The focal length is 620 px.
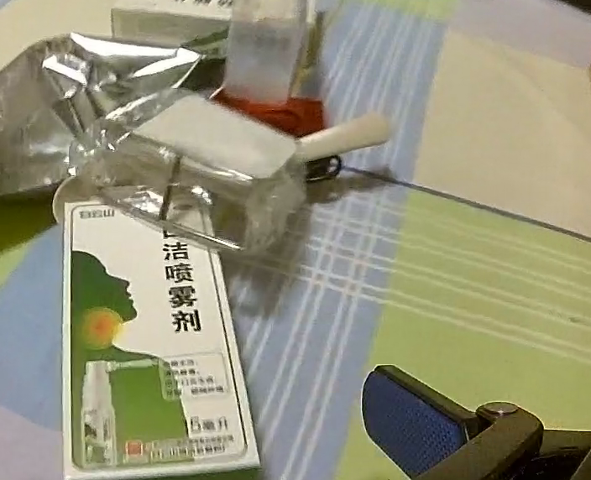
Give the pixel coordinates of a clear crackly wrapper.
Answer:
(203, 176)

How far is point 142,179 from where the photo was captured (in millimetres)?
228

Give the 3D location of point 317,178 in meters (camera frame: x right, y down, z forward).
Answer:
(0.010, -0.028, 0.286)

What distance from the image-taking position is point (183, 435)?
16.9 cm

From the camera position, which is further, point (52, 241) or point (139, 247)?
point (52, 241)

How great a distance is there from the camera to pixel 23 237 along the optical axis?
24.8cm

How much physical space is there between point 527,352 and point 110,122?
206 millimetres

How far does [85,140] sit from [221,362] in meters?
0.133

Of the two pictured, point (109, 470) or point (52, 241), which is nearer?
point (109, 470)

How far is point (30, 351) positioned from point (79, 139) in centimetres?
10.0

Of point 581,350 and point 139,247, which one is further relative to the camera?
point 581,350

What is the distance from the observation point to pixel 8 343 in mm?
212

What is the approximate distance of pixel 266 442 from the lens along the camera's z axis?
0.204 metres

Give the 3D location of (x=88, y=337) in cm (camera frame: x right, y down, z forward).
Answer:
(-6.3, 3.1, 18.6)

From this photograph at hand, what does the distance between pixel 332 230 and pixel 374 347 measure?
6.1cm

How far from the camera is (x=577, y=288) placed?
10.60 inches

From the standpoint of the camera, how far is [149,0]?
348 mm

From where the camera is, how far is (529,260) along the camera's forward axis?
0.908 feet
